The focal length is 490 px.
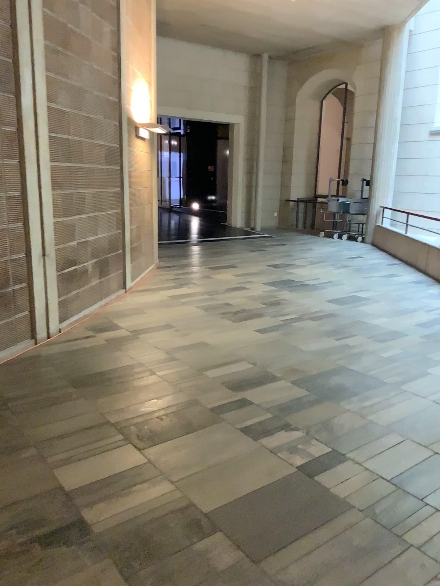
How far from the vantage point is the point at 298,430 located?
295 centimetres

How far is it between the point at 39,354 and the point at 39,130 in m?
1.89

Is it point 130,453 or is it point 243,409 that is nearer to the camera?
point 130,453

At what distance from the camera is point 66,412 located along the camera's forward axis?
10.2ft

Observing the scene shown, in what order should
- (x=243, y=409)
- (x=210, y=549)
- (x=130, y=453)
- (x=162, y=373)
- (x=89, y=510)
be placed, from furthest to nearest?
(x=162, y=373), (x=243, y=409), (x=130, y=453), (x=89, y=510), (x=210, y=549)

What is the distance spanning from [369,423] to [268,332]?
73.3 inches

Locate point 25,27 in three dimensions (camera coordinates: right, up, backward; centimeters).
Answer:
(-155, 209, -386)

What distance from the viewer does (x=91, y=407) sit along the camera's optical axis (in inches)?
125

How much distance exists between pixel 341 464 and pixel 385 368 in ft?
5.02

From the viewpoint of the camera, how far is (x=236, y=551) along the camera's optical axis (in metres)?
1.99

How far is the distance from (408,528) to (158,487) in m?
1.16

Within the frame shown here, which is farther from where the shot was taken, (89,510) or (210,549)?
(89,510)

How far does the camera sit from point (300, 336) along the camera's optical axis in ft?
15.4

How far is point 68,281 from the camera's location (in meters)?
4.83

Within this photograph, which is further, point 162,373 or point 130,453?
point 162,373

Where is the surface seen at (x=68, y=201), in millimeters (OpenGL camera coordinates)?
(-1473, 870, -4719)

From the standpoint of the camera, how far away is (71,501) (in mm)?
2275

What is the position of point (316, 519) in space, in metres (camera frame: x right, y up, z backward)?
(0.43, -1.02, -2.18)

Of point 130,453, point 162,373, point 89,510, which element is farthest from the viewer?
point 162,373

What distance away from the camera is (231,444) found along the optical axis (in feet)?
9.13

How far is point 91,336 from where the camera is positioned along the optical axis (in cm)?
459

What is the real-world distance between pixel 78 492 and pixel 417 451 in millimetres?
1835

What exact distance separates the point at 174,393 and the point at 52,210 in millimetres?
2106
